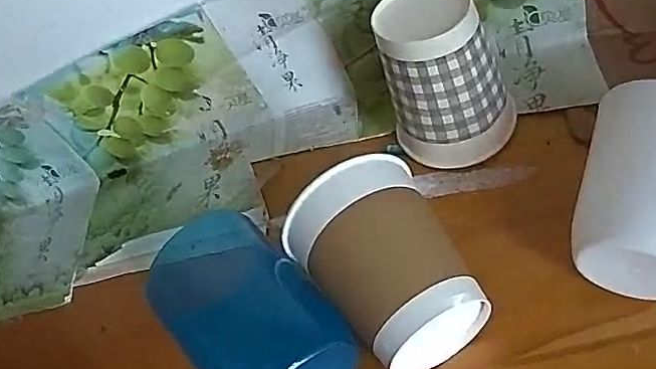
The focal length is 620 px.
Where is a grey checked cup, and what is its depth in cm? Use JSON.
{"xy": [443, 76], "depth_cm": 29.0}
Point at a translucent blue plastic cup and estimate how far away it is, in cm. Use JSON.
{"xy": [258, 328], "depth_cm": 26.6}
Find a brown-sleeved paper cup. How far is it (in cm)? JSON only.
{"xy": [389, 279], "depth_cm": 25.3}
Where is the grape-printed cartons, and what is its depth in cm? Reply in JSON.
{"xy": [141, 153], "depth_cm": 43.6}
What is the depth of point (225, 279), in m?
0.28
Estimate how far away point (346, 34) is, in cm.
35.5
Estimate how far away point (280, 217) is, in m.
0.36
